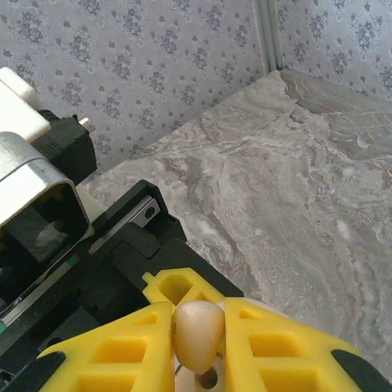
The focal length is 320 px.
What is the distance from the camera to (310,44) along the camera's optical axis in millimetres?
692

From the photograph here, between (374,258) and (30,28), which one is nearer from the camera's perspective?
(374,258)

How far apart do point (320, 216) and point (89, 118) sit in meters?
0.502

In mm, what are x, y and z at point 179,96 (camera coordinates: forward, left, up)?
(752, 39, 236)

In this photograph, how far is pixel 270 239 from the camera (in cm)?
44.9

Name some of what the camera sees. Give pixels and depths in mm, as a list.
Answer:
- earbud [198,322]: 82 mm

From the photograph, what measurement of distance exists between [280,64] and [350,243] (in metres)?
0.563

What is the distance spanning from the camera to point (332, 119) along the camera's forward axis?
0.587 m

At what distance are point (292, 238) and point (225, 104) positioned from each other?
41.2 cm

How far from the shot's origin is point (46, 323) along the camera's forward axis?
118 mm

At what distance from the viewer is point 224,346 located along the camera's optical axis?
3.42 inches

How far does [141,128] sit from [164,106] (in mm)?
73

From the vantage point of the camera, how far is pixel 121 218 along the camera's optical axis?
0.484 feet

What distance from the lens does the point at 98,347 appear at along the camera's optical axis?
2.73 inches

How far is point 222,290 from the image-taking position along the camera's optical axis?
0.121 meters

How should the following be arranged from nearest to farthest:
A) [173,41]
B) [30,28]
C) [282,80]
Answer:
1. [30,28]
2. [173,41]
3. [282,80]

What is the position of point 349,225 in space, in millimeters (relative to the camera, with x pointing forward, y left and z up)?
(425, -205, -40)

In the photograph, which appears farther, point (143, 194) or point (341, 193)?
point (341, 193)
